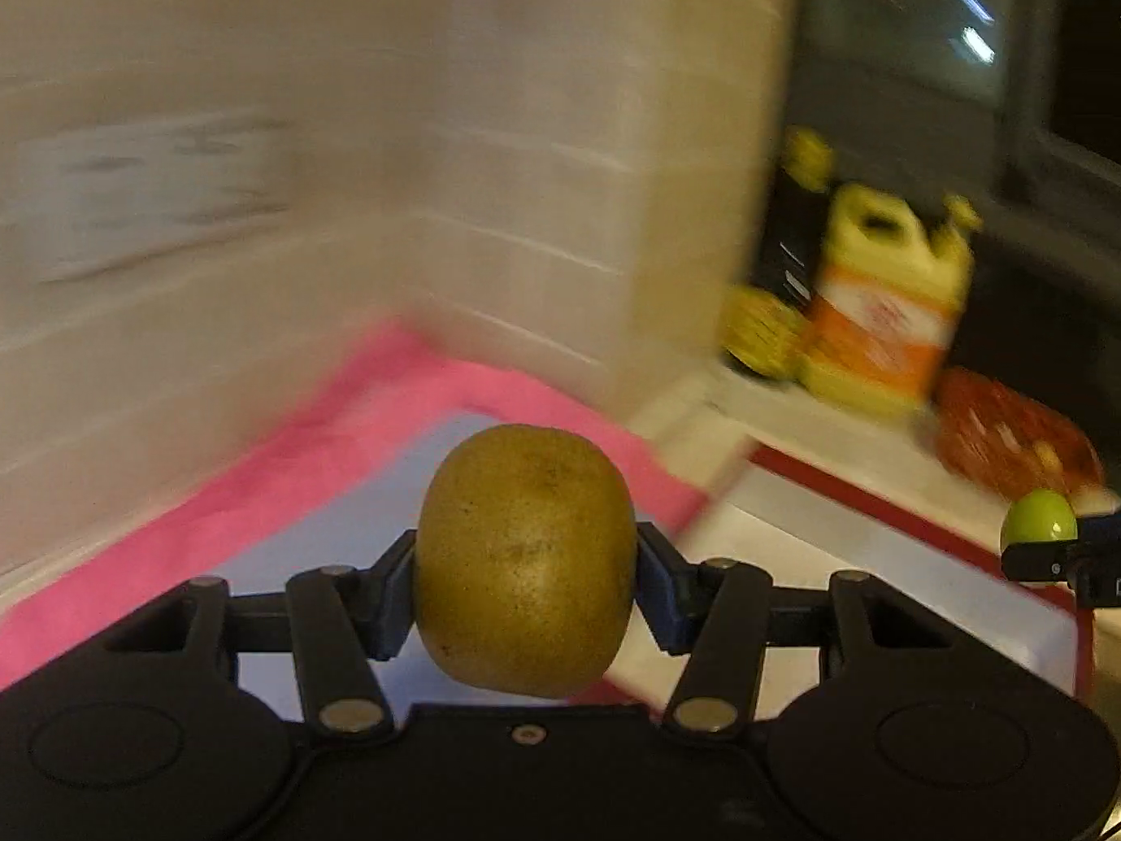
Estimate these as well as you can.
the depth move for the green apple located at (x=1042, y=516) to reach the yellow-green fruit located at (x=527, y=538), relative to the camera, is closer
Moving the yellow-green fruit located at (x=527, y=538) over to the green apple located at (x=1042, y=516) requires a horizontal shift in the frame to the right.
